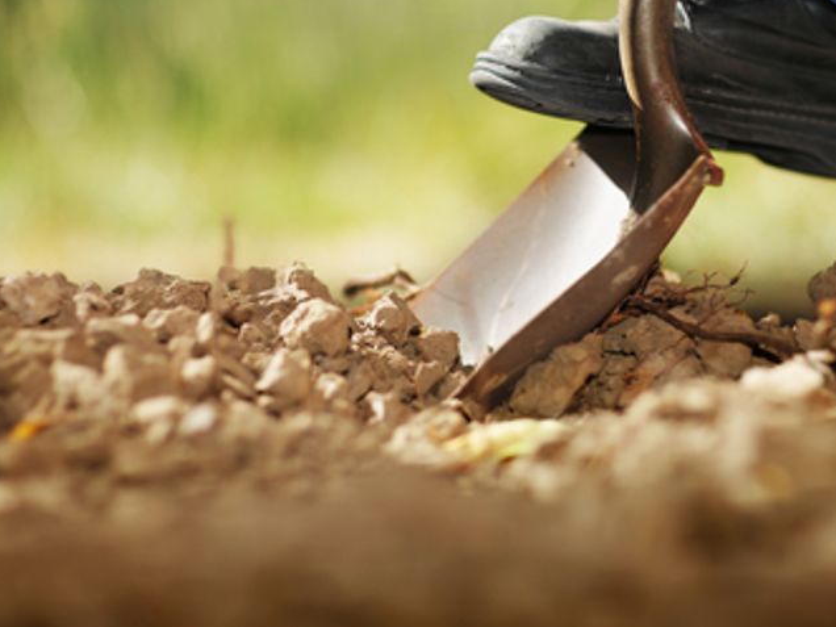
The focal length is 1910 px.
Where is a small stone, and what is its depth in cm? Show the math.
Position in the image: (791, 381)
Edge pixels: (740, 379), (835, 384)
Apparent size = sqrt((835 - 740)^2 + (384 - 379)^2) = 95 px
True size: about 4.8 cm
Distance = focal length * true size / apparent size = 1910 * 4.8 / 95 = 96.5 cm
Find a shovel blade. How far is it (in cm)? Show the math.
Position in the image: (554, 260)
Edge pixels: (459, 392), (706, 161)
Apparent size = sqrt((706 - 459)^2 + (392 - 161)^2) = 338 px
True size: about 21.4 cm
Distance = focal length * true size / apparent size = 1910 * 21.4 / 338 = 120.9 cm
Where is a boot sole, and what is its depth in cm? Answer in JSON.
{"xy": [742, 124], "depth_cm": 120.4}
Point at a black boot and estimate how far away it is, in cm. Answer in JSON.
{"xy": [755, 71], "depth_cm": 120.6}
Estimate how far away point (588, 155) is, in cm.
125.0
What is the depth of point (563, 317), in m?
1.113
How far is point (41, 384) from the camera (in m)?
0.991
